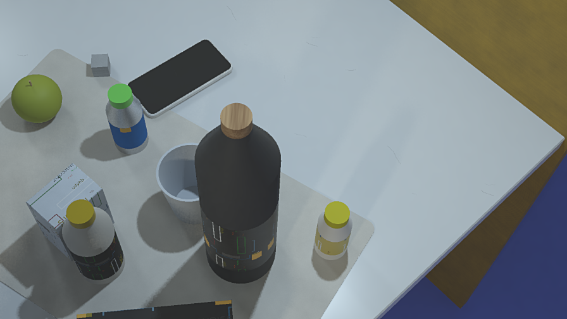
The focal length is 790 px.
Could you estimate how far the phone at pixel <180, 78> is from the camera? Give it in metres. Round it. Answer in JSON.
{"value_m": 1.12}
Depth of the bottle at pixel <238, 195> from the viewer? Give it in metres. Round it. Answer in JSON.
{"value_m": 0.78}
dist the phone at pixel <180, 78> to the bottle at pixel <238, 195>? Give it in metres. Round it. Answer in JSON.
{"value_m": 0.39}
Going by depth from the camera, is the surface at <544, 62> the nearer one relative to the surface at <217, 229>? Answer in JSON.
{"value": false}
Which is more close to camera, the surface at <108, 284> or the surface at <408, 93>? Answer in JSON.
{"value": "surface at <108, 284>"}
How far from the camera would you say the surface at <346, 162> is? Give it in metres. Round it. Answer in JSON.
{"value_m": 1.07}
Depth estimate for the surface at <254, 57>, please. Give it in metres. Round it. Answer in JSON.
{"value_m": 1.16}
